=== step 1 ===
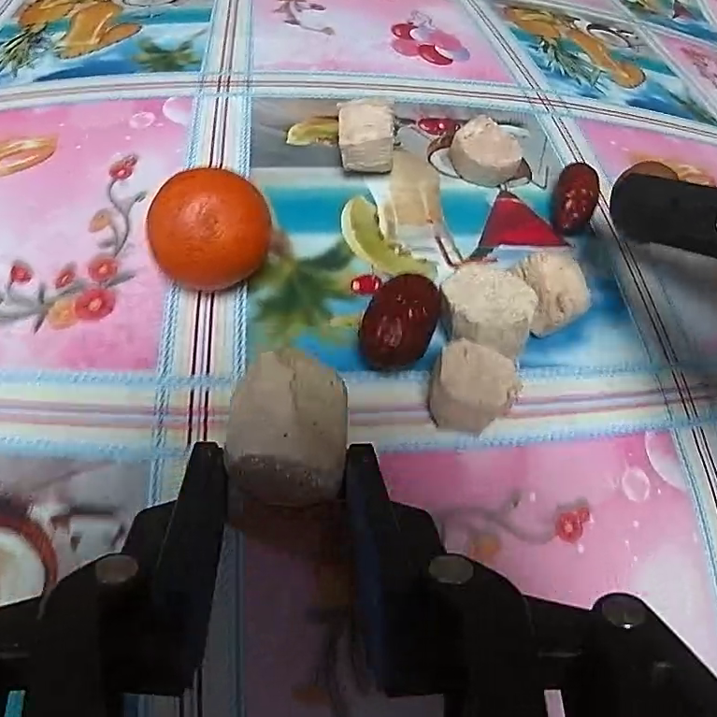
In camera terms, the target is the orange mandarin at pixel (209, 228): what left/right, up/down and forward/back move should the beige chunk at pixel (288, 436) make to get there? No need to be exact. 2 centimetres left, then 5 centimetres up, then 3 centimetres forward
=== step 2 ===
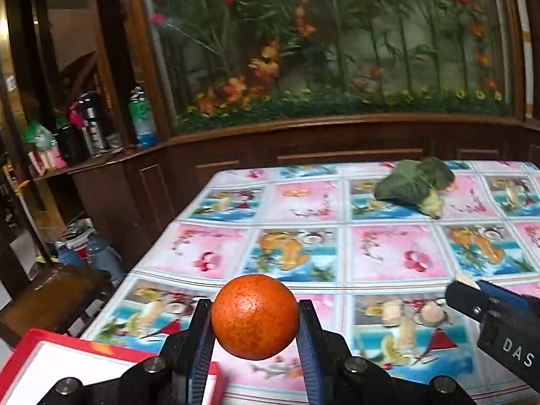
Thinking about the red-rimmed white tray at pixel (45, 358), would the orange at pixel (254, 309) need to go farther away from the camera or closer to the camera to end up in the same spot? Farther
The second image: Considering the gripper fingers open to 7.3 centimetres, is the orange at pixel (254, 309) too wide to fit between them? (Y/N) N
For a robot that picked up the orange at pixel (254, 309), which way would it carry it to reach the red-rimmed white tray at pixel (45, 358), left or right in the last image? Left
